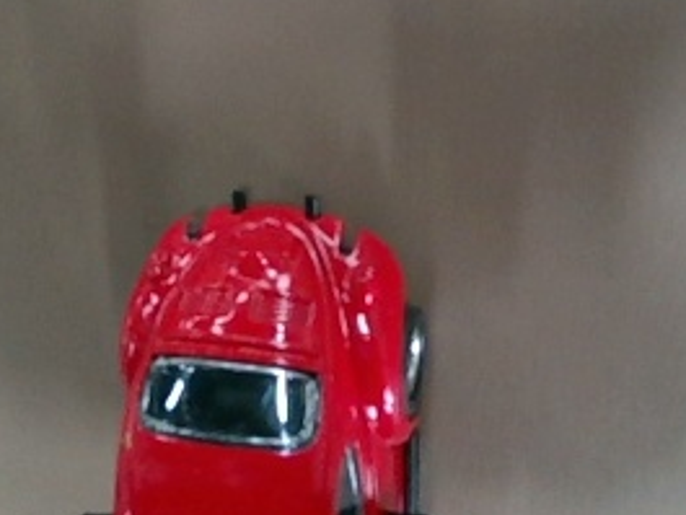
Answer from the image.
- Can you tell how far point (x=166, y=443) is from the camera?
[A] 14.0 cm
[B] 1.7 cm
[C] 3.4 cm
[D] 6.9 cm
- [A] 14.0 cm
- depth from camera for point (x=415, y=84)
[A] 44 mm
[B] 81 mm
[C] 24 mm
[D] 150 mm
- [D] 150 mm
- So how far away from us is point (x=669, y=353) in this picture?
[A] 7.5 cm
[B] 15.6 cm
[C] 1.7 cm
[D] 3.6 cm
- [B] 15.6 cm
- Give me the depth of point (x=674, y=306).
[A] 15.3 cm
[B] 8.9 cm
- [A] 15.3 cm
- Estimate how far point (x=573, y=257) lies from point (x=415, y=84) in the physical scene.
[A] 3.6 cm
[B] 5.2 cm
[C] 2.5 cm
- [A] 3.6 cm
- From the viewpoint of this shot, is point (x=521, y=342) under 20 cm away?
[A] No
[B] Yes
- [B] Yes
